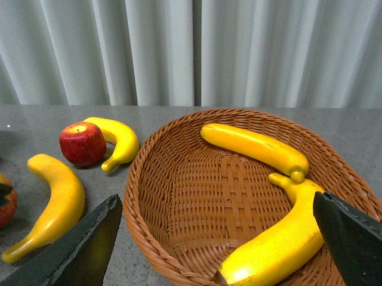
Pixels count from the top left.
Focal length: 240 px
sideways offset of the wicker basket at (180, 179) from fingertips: Left: 2.5 cm
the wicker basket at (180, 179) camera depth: 34.0 cm
